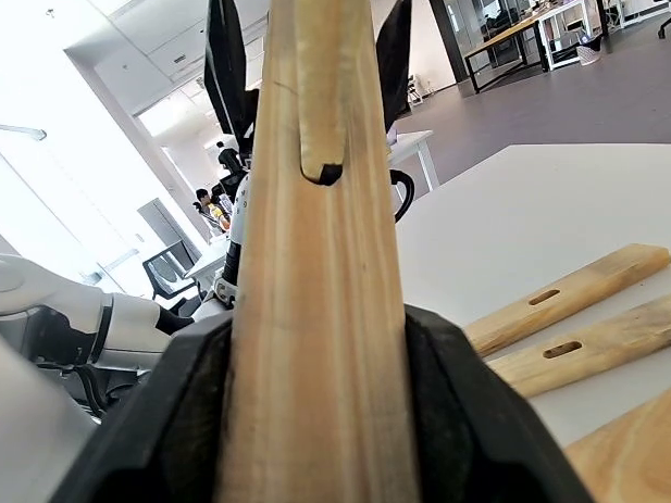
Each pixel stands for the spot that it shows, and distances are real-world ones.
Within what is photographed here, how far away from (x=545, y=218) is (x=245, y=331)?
0.565 metres

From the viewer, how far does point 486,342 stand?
1.081ft

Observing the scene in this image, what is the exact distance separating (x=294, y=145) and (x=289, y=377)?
57mm

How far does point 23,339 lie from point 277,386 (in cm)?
33.8

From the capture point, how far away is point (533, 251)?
1.517 feet

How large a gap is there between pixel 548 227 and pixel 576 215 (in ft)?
0.127

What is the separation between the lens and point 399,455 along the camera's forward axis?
0.214 feet

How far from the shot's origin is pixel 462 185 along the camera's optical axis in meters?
0.802

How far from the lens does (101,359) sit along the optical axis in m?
0.317

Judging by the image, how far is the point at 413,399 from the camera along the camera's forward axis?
71 millimetres

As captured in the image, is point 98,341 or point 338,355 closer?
point 338,355

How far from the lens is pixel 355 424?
0.213 ft

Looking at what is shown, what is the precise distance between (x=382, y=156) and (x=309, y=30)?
3.5cm

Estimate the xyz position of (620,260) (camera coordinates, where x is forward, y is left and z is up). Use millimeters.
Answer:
(339, -288, -9)

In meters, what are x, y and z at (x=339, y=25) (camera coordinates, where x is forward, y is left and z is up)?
(0.073, -0.001, 0.047)

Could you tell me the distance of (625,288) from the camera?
0.326 metres

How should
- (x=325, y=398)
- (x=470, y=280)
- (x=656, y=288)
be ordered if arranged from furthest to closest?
(x=470, y=280) > (x=656, y=288) > (x=325, y=398)

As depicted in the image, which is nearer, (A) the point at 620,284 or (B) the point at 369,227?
(B) the point at 369,227

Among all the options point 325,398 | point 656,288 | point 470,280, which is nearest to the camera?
point 325,398

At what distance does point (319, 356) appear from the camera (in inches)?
2.72

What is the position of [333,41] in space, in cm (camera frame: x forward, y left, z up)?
(7.4, 0.1, 4.4)

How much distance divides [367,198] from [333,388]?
1.88 inches
